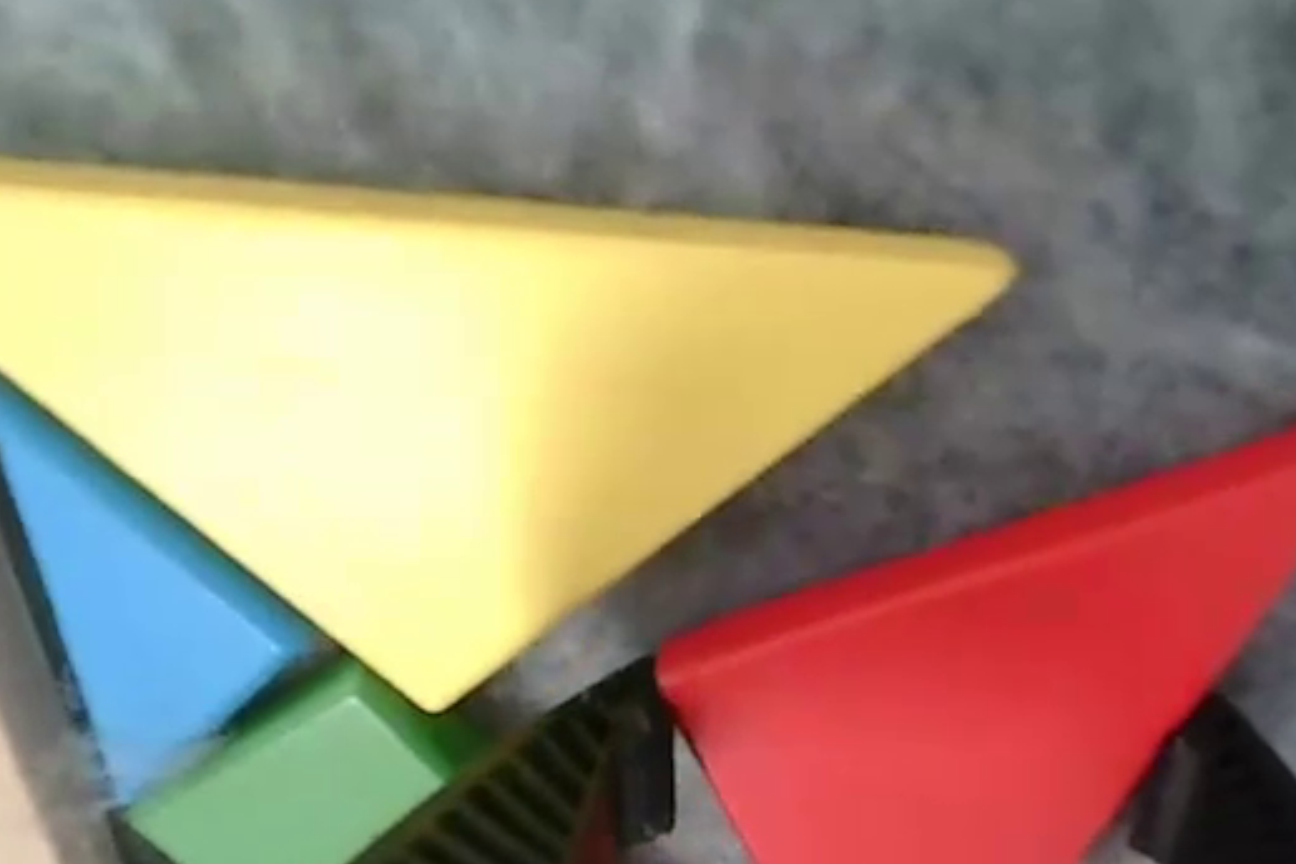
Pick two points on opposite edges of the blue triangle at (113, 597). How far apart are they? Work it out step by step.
Actual size ≈ 3.1 cm
Edges: (2, 469), (222, 724)
Size in pixels = √((222 − 2)² + (724 − 469)²) = 337 px
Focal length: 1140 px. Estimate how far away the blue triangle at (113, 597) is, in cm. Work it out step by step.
Depth = focal length × actual size ÷ size in pixels = 1140 × 3.1 ÷ 337 = 10.5 cm
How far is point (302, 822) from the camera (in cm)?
11.8
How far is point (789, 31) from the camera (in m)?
0.087
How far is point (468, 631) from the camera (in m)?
0.106
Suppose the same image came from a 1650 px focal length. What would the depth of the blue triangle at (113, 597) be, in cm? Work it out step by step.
Depth = focal length × actual size ÷ size in pixels = 1650 × 3.1 ÷ 337 = 15.2 cm
